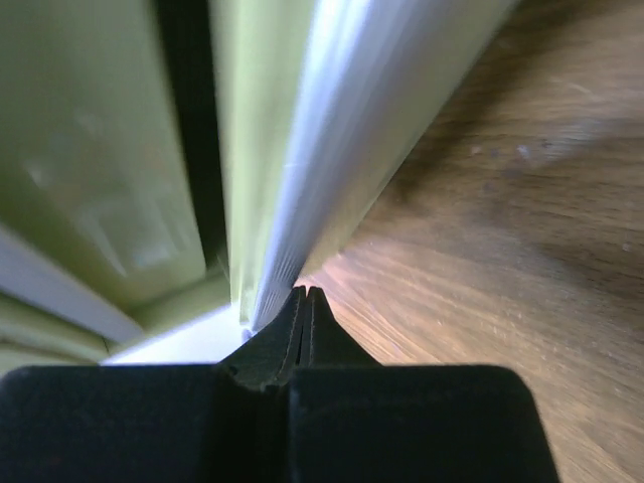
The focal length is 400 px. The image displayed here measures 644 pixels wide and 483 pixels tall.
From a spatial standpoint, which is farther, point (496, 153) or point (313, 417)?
point (496, 153)

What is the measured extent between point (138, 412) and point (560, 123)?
0.359 ft

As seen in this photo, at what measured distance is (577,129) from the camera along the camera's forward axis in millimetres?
96

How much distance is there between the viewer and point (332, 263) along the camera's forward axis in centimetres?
28.5

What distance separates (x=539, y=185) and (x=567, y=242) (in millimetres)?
18

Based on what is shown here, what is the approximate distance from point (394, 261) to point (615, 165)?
11.9cm

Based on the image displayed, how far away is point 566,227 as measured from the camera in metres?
0.109

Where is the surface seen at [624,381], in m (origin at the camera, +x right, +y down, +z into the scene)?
(0.086, 0.040, 0.112)

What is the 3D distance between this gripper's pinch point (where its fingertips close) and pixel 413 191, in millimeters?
62

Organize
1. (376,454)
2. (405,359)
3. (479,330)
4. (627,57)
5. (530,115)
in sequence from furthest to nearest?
(405,359), (479,330), (530,115), (627,57), (376,454)

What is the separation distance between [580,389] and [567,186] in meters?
0.070

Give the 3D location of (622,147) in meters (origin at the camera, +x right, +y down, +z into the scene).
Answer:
(0.067, -0.022, 0.088)

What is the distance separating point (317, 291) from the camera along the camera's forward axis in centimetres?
14.0

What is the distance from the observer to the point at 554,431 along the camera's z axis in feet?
0.477

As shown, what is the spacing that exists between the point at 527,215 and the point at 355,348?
0.070 metres

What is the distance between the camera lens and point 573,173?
0.331 feet

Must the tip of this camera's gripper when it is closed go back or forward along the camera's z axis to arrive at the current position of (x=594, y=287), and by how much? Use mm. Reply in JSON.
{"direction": "back", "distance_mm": 41}

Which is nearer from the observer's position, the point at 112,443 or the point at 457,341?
the point at 112,443

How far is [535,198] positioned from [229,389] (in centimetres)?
10.6

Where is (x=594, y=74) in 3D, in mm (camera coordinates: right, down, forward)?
(61, -38, 88)

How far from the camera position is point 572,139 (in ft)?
0.320

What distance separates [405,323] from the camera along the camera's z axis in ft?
0.721

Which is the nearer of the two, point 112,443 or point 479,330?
point 112,443

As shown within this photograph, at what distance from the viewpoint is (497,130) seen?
11.6cm

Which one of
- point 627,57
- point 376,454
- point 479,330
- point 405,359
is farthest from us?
point 405,359

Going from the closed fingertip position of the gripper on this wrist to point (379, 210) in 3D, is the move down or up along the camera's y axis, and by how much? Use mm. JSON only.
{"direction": "up", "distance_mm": 36}

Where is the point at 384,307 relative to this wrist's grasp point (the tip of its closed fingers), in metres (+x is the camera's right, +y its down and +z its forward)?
(0.042, 0.018, 0.085)
